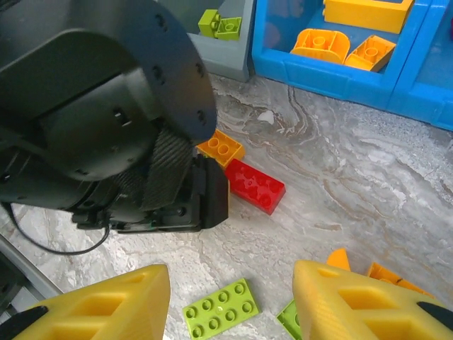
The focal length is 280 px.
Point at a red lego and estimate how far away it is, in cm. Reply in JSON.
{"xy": [255, 187], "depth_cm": 28.1}
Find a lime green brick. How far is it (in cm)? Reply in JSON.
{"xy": [225, 308], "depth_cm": 23.9}
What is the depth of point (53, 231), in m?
0.346
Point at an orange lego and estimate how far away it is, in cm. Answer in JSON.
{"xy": [379, 273], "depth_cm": 22.0}
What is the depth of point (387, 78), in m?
0.248
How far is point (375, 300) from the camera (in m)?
0.069
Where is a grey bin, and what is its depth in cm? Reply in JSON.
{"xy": [225, 58], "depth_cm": 32.8}
